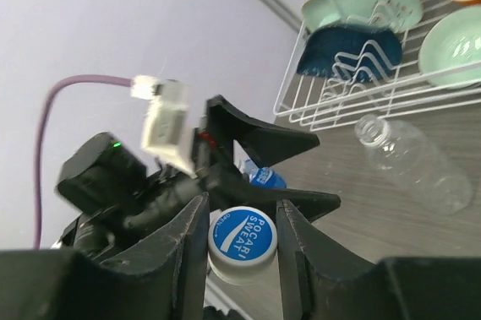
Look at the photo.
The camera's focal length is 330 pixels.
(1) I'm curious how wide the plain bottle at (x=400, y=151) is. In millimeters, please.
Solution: 61 millimeters
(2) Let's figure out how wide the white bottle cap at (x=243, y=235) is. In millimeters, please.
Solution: 26 millimeters
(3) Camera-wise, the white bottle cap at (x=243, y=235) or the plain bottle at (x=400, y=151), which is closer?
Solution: the white bottle cap
